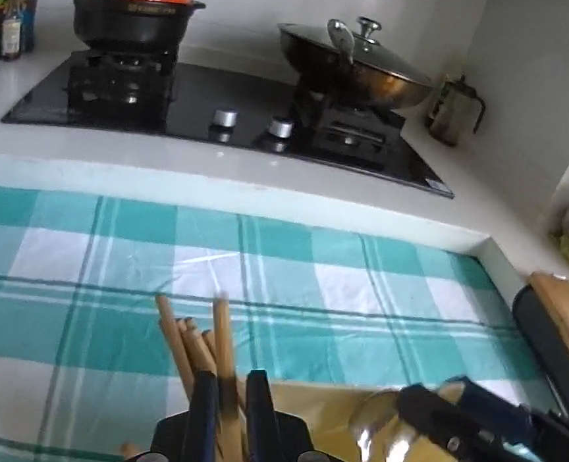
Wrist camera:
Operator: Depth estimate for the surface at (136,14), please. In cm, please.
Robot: 55.6 centimeters
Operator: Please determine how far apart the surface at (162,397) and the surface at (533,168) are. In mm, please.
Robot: 889 millimeters
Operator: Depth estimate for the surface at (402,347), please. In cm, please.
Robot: 44.1 centimeters
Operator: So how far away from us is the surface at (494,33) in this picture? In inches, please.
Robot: 36.3 inches
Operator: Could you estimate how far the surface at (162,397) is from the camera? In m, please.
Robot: 0.304 meters
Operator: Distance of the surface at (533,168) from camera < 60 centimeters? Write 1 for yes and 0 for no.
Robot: 0
